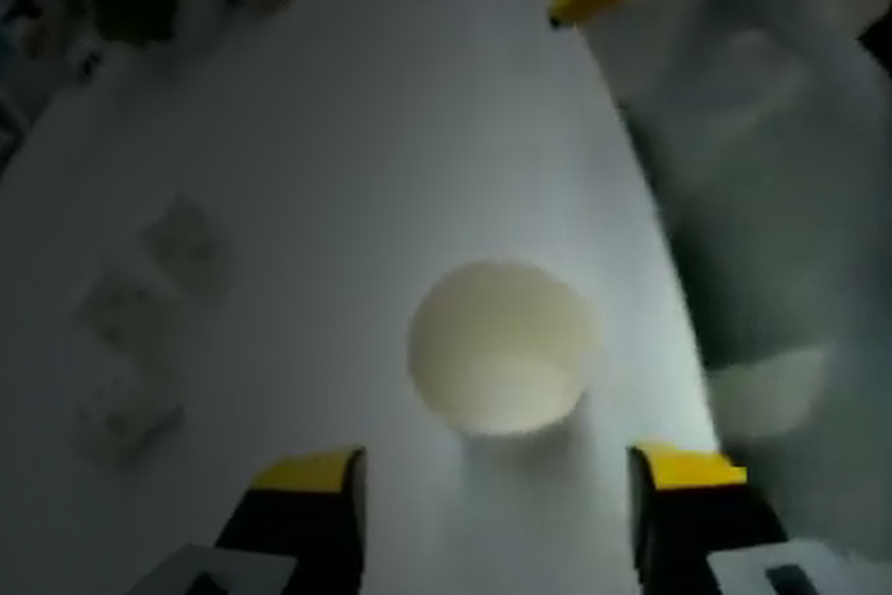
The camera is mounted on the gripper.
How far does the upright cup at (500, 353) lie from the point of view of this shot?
16 centimetres.
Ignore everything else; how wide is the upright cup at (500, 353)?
About 7 centimetres across.
